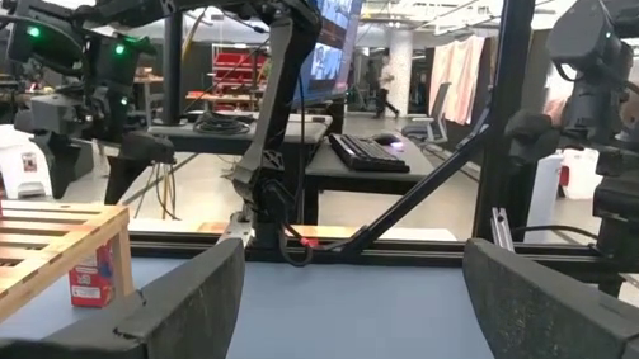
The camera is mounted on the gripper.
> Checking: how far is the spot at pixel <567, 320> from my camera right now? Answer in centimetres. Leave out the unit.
6.8
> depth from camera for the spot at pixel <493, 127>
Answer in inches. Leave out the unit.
25.1
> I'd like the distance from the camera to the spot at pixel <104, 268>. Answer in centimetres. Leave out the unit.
51.5
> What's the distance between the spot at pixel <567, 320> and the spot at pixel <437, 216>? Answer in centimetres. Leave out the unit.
303.5
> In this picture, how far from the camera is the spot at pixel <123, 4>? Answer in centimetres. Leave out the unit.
46.4
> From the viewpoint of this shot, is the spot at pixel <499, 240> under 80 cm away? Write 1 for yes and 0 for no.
1
